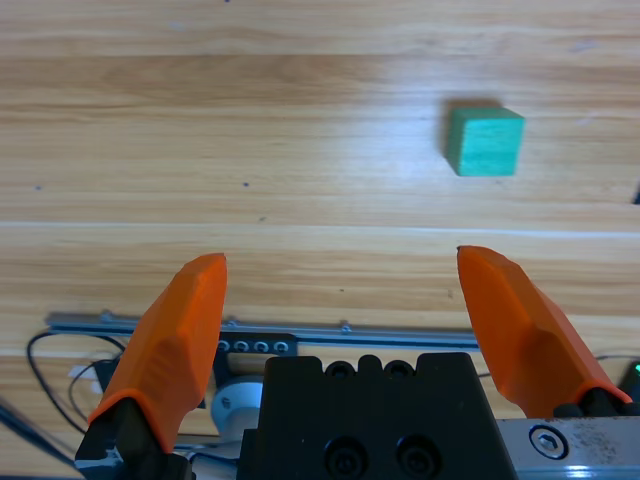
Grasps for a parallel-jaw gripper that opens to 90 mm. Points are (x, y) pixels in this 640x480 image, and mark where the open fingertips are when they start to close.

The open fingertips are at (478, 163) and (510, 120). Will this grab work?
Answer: No

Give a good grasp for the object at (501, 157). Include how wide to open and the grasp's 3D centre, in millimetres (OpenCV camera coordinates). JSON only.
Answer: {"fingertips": [[434, 171], [525, 101]], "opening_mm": 79, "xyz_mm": [120, -80, 297]}

